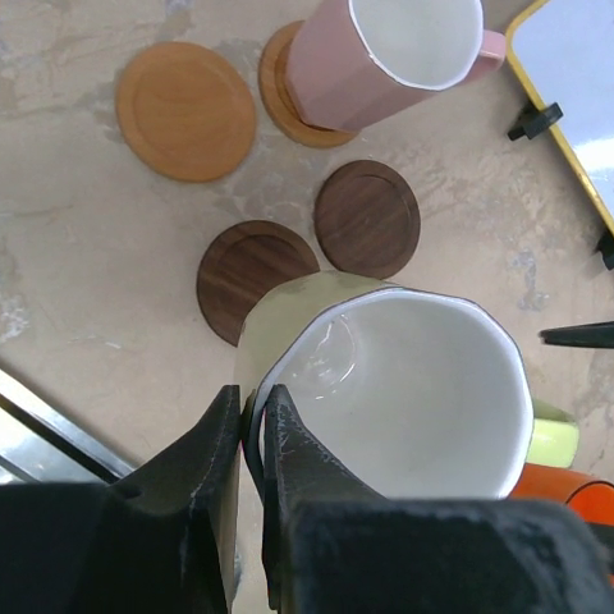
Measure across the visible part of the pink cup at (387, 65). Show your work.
Physical span ≈ 12.9 cm
Edges: (288, 65), (500, 65)
Span in the image = 500 − 288 = 212 px
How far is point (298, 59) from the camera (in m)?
0.30
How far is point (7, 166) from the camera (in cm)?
28.9
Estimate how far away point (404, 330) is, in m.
0.18
